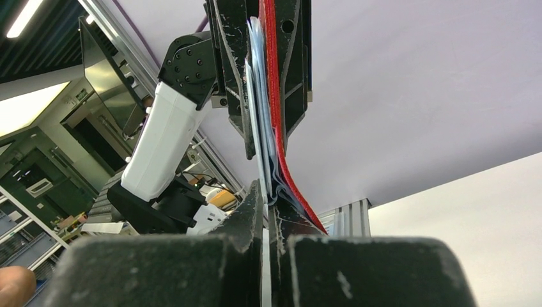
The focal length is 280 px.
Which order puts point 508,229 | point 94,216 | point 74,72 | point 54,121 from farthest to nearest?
1. point 54,121
2. point 74,72
3. point 94,216
4. point 508,229

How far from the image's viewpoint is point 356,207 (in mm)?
707

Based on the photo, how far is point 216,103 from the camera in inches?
8.95

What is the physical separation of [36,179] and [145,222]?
16.337 feet

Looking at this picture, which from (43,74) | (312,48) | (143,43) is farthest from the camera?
(43,74)

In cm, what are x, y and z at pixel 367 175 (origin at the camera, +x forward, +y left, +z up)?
(68.2, -24.3, -5.2)

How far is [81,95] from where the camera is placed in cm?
444.5

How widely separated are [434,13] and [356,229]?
0.463m

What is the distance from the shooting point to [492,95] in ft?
1.748

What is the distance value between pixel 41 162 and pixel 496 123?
5345mm

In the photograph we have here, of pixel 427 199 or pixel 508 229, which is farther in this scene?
pixel 427 199

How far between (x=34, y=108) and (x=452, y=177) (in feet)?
17.012

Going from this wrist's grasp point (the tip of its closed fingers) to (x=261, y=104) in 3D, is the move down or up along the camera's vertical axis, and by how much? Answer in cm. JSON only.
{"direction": "up", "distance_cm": 4.0}

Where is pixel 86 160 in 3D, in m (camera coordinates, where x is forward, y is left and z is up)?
(4.543, 3.033, -0.095)

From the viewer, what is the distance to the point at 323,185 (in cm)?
72.8

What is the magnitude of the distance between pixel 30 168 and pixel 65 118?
897mm

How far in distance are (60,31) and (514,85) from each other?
4.203 metres

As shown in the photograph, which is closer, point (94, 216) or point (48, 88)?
point (94, 216)

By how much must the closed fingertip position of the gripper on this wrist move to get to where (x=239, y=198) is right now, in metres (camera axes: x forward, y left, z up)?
(0.631, 0.084, -0.108)

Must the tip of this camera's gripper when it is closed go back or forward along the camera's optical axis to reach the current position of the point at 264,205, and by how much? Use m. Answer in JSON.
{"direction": "back", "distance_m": 0.042}

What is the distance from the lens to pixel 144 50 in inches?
25.95

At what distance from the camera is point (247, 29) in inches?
6.08

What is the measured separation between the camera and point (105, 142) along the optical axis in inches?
185.51

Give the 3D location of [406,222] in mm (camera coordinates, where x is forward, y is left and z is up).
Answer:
(573, -285, -143)

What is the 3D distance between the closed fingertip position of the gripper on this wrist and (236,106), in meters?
0.075

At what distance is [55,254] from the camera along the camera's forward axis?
9.771 ft

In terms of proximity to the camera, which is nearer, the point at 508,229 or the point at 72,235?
the point at 508,229
